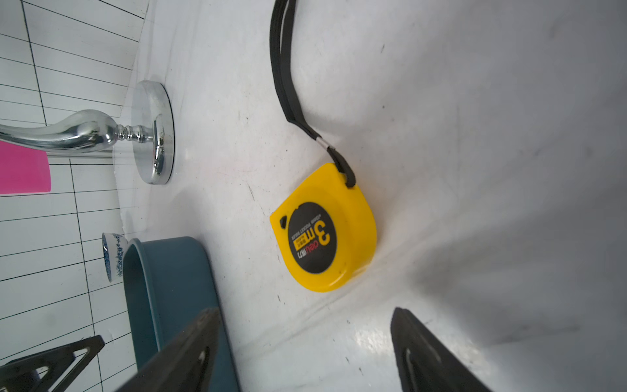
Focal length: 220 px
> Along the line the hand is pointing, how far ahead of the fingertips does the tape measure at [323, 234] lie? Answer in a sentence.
Ignoring sideways offset, the tape measure at [323, 234] is ahead of the fingertips along the gripper's axis by 0.027 metres.
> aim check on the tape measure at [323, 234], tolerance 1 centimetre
No
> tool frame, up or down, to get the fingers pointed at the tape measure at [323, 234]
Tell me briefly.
Shift up.
